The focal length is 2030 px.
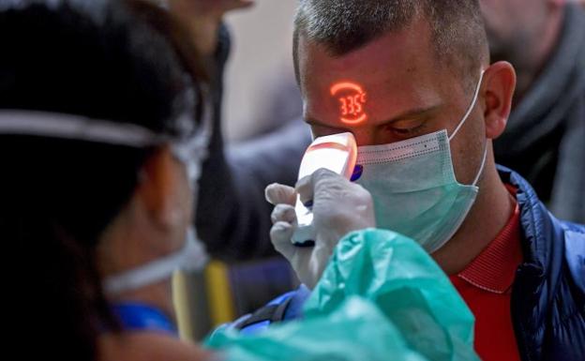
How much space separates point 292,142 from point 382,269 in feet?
15.1

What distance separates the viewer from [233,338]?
113 inches

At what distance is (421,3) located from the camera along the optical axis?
14.8ft

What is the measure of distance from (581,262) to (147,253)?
1.88 meters

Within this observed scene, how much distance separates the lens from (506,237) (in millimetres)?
4578

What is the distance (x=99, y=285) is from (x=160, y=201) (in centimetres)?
19

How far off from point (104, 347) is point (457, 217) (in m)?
2.01

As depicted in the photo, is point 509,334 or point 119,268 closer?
point 119,268

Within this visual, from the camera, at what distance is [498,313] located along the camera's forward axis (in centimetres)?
438

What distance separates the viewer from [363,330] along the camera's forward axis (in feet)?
8.96

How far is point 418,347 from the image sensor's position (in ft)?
11.2

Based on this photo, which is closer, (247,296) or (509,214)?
(509,214)

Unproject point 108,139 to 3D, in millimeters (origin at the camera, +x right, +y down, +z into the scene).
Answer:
(-235, -53, 2592)

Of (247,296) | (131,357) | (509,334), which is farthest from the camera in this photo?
(247,296)

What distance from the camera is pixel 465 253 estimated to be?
4570mm

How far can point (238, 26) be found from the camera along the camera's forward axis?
39.6 ft

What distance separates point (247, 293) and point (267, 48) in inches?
111

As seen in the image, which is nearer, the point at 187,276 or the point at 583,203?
the point at 583,203

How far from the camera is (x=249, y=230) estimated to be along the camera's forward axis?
296 inches

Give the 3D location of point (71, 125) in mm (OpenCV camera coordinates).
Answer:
(-278, -70, 2555)

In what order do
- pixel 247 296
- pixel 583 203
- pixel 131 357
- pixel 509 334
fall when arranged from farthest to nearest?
pixel 247 296, pixel 583 203, pixel 509 334, pixel 131 357

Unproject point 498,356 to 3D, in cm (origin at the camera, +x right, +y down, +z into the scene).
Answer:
(43, 37, 424)

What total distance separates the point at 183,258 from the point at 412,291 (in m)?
0.62
